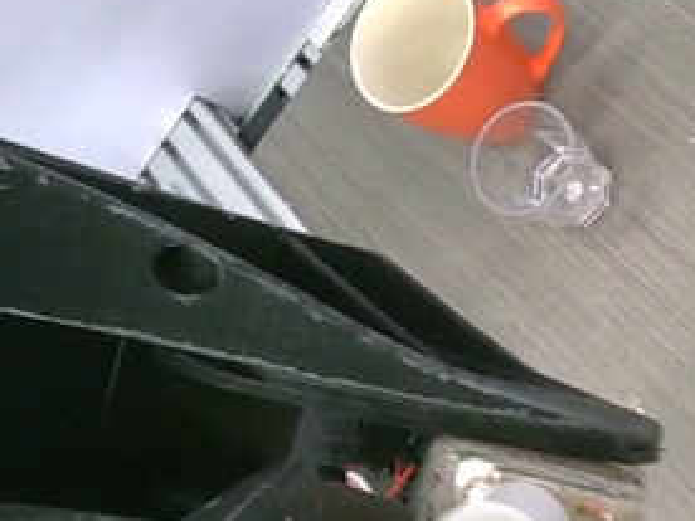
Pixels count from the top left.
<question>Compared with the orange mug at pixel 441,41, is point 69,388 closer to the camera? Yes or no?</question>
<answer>yes</answer>
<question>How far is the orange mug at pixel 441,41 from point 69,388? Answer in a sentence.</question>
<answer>It's about 446 mm.</answer>
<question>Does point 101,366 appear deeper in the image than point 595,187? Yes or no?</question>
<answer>no</answer>
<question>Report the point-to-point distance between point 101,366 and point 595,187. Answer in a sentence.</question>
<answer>It's about 441 mm.</answer>
